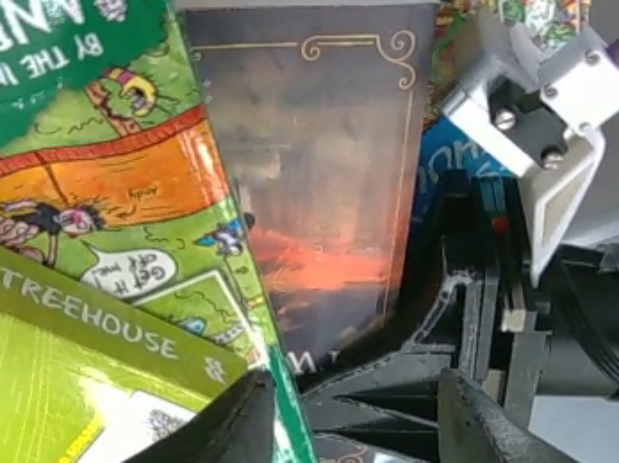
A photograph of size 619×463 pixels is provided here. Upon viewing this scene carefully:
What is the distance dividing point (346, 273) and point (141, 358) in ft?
0.309

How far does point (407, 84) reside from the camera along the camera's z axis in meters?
0.205

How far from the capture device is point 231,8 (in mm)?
179

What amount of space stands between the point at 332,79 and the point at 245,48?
2.6 cm

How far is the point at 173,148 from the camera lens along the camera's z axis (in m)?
0.166

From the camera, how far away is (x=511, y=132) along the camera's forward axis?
20.1cm

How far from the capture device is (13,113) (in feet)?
0.497

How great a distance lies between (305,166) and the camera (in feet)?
0.701

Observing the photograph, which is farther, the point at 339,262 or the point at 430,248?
the point at 430,248

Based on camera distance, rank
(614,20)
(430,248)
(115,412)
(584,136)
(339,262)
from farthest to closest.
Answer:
(614,20) → (430,248) → (339,262) → (584,136) → (115,412)

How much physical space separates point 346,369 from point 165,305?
9.8cm

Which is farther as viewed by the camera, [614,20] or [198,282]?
[614,20]

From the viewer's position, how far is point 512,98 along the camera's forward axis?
196 mm

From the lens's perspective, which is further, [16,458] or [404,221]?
[404,221]

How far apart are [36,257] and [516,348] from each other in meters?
0.147

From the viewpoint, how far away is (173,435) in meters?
0.105

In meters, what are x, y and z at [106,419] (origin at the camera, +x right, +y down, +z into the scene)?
(-0.051, 0.047, 0.174)

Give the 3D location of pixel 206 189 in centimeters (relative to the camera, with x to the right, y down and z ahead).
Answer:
(-2.5, -1.0, 17.3)

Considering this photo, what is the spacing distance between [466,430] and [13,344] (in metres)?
0.103

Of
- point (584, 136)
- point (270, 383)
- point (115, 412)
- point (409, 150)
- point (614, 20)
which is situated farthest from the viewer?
point (614, 20)

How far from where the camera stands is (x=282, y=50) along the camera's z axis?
0.190 metres

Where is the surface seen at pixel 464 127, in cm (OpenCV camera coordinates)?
(4.5, -3.0, 20.2)

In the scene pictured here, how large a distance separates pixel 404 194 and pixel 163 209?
88 mm
